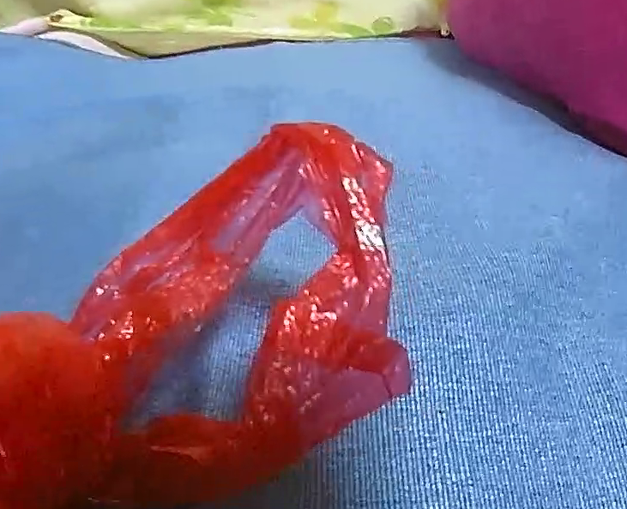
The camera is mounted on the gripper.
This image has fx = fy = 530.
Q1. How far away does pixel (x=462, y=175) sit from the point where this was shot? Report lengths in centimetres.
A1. 23 cm

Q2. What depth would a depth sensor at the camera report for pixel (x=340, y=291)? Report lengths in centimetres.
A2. 11 cm

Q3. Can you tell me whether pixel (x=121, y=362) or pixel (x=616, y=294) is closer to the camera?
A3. pixel (x=121, y=362)

